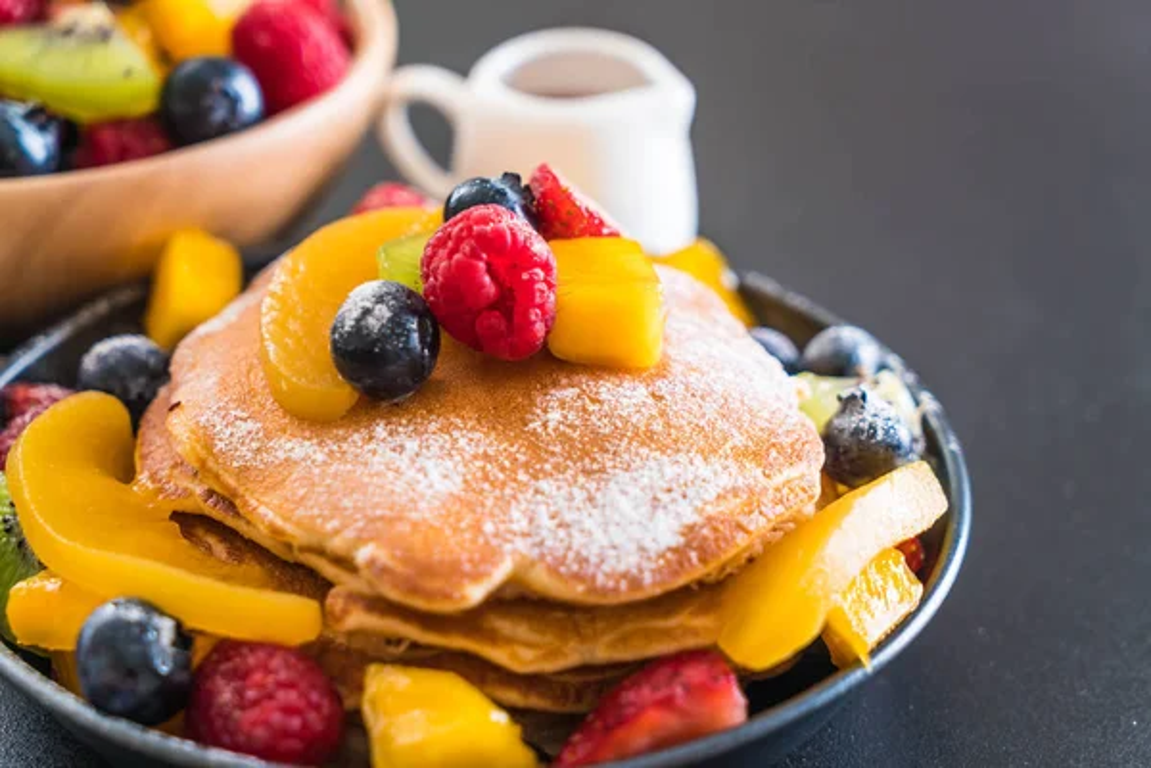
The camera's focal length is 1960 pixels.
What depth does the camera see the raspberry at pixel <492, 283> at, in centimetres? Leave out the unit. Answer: 29.0
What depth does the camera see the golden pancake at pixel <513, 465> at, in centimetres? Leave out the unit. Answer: 28.8
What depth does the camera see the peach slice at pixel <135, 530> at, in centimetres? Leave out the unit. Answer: 28.8
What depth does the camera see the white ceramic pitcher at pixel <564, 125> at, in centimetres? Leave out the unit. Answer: 41.6
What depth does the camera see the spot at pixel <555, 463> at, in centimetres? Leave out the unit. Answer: 28.8
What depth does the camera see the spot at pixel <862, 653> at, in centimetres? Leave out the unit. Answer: 28.0
